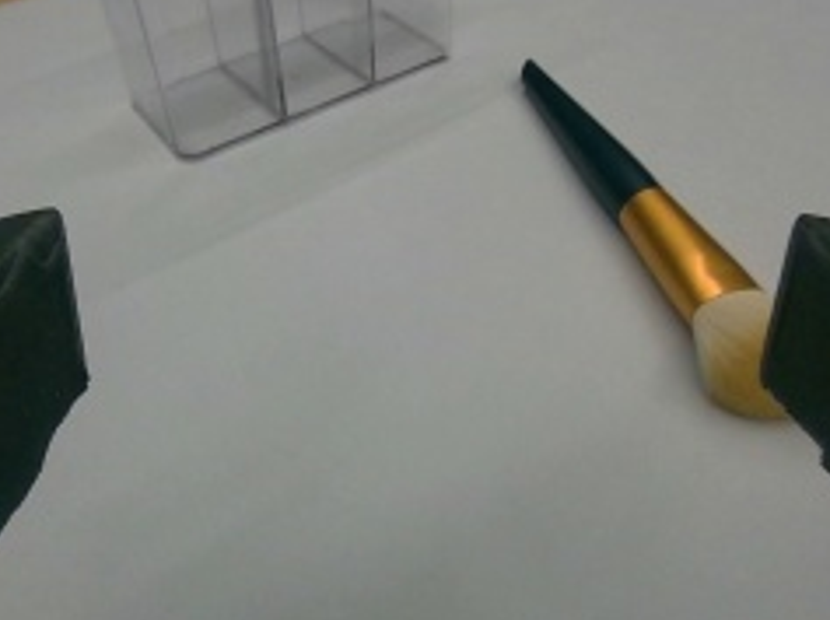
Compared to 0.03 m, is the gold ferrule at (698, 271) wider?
no
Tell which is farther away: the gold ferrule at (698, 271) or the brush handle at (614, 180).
the brush handle
